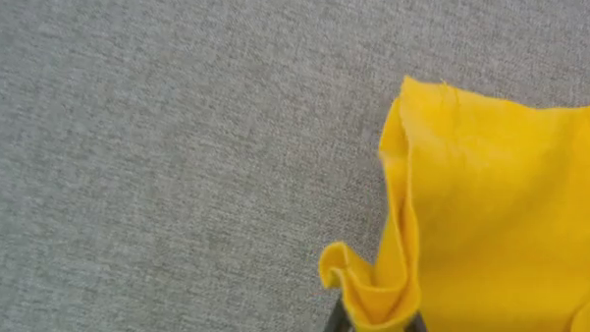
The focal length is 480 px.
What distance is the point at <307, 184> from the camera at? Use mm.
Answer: 155 mm from the camera.
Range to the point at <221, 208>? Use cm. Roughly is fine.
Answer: Maybe 15 cm.
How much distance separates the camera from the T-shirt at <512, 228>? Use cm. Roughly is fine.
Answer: The depth is 14 cm.
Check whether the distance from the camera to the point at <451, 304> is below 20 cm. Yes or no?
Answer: Yes.
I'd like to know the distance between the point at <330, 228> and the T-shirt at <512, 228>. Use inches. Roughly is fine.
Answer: Just about 2 in.
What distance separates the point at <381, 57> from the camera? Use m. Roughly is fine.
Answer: The camera is 0.17 m from the point at <381, 57>.
